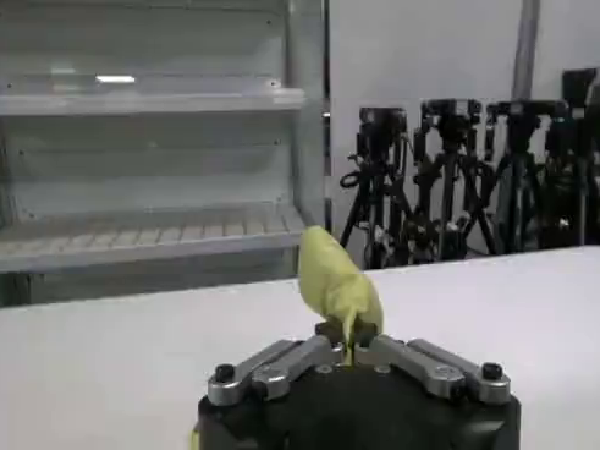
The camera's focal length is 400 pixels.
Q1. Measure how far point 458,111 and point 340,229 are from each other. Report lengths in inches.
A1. ~25.2 in

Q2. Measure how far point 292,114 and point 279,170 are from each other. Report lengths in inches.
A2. ~7.8 in

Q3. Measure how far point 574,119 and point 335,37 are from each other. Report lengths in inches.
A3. ~36.9 in

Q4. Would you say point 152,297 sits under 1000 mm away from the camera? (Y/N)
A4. Y

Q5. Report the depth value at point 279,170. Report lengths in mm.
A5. ~1432 mm

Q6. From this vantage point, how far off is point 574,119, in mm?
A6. ~1410 mm

